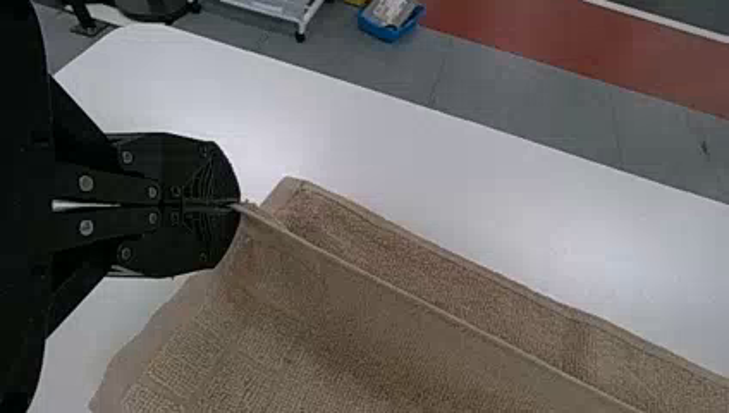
depth to point [215, 85]: 32.7cm.
nearer item, point [79, 322] vs point [337, 21]: Point [79, 322].
point [310, 152] distance to camera: 30.9cm.
estimated depth of point [279, 155]: 30.3cm.
nearest pick (point [535, 327], point [618, 116]): Point [535, 327].
d(point [215, 85], point [310, 152]): 10.8cm.
